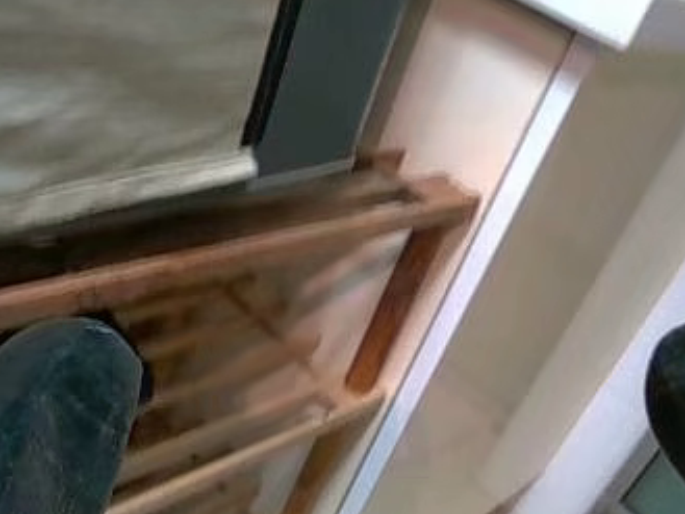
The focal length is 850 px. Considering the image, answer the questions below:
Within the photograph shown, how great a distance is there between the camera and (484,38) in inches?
21.81

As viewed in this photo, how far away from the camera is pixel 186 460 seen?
589 millimetres

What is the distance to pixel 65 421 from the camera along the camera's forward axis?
0.259ft

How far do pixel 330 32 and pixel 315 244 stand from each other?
118 millimetres

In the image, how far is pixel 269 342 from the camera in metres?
0.71

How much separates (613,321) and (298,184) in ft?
1.85

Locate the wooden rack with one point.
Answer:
[186, 298]

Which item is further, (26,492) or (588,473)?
(588,473)

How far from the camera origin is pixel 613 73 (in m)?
0.55

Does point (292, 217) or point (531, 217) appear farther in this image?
point (531, 217)

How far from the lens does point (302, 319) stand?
70.3 centimetres

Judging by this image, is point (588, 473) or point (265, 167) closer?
point (265, 167)

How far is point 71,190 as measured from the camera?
0.33 meters

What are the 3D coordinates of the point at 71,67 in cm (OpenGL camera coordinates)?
(-9.6, 6.7, -29.9)

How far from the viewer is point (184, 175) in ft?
1.23

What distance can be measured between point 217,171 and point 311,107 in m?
0.07

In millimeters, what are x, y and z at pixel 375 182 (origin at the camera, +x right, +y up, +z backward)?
(21, 48, -551)

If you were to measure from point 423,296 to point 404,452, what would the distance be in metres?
0.17
